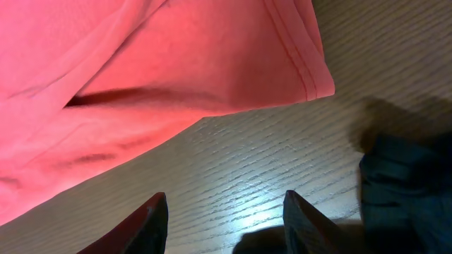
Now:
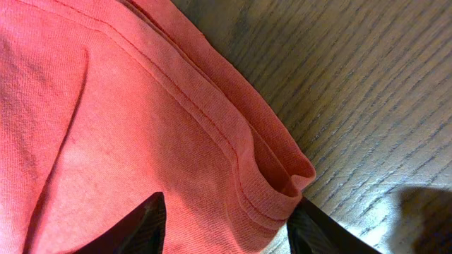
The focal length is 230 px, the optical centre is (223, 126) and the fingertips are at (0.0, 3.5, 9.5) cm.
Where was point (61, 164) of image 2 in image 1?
[149, 22]
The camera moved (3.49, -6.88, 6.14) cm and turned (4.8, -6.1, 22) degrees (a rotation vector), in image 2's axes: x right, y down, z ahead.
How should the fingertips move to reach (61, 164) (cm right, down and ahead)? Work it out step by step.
Match in image 1: (149, 22)
Lens distortion: small
Corrected for the turn = (149, 22) rotated by (-4.8, 6.1, -22) degrees = (149, 75)
Disparity in y = 75 − 164 = -89 px
Pixels from centre = 75 − 126 = -51 px
Depth = (focal length × move down − pixels from centre × move ahead) / disparity = (230 × (-6.88) − (-51) × 6.14) / (-89) = (-1582.4 − (-313.14)) / (-89) = -1269.26 / (-89) = 14.3 cm
Right of the camera = (x − centre x) × depth / focal length = (61 − 223) × 14.3 / 230 = -10.1 cm
Down from the camera = (y − centre y) × depth / focal length = (164 − 126) × 14.3 / 230 = 2.4 cm
From the fingertips = (right, down, depth) − fingertips = (-10.1, 2.4, 14.3) − (0.0, 3.5, 9.5) = (-10.1, -1.1, 4.8) cm
Would closing now pinch that exact spot? no
